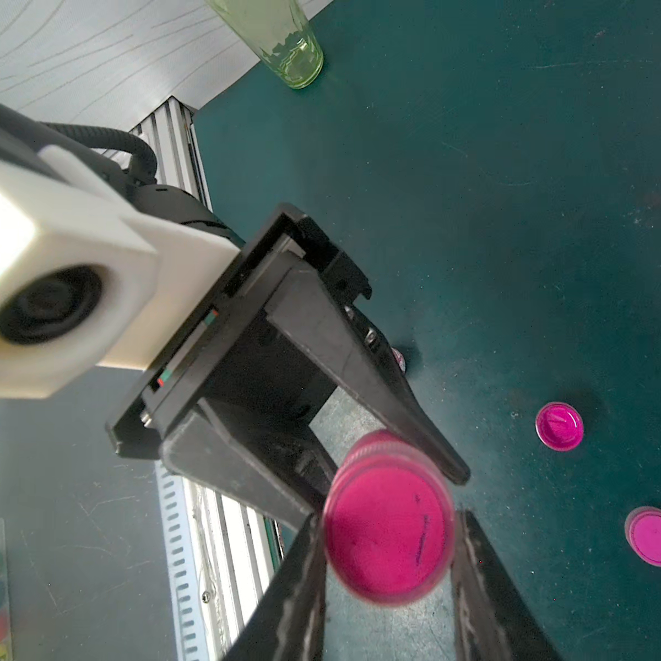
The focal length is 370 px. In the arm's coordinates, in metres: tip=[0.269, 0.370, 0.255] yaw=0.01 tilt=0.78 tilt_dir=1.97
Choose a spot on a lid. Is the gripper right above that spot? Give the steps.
Lid: at (389, 532)
Spot straight below the gripper: (383, 534)
Offset right in the picture ≈ 0.005 m
Offset up in the picture ≈ 0.002 m
Picture right, in the arm's axes = (cos(yaw), sin(yaw)) = (cos(0.01), sin(0.01)) = (1.000, 0.010)
Picture up, in the arm's axes = (-sin(yaw), cos(yaw)) = (-0.010, 1.000)
Move = offset right * picture right + offset up * picture up = 0.005 * (1.000, 0.010) + 0.002 * (-0.010, 1.000) = (0.005, 0.002) m
New position = tip + move = (0.269, 0.370) + (0.005, 0.002) = (0.274, 0.372) m
Length of the move = sqrt(0.005^2 + 0.002^2) = 0.005 m
Lined up (within 0.02 m)? 0.005 < 0.02, so yes
